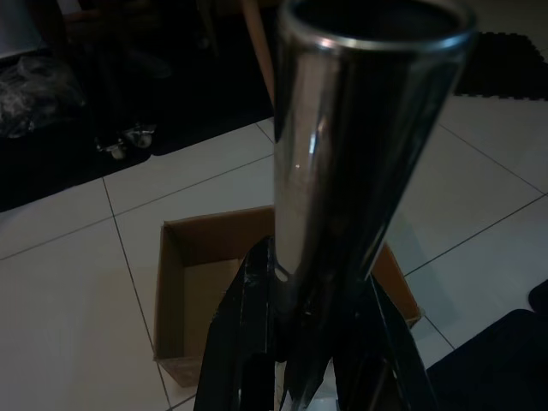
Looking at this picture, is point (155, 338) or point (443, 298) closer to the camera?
point (155, 338)

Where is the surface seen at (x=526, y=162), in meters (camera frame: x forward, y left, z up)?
(0.933, -0.700, 0.117)

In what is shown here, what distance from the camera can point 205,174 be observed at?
0.971 meters

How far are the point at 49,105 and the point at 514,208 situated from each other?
1442 millimetres

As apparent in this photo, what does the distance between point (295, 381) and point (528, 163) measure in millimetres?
1111

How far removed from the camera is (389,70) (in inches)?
1.74

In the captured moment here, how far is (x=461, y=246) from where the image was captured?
2.573ft

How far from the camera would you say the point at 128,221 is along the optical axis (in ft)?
2.861

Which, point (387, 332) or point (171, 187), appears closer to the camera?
point (387, 332)

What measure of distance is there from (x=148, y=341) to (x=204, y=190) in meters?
0.411

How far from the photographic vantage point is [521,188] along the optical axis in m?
0.878

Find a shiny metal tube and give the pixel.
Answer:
[342, 137]

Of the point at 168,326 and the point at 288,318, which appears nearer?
the point at 288,318

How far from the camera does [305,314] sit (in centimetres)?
6.5

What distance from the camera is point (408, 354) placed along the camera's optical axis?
2.49 inches

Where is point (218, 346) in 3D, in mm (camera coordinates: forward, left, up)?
(62, 10, -26)

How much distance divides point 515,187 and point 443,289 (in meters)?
0.390

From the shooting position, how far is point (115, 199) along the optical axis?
926 mm
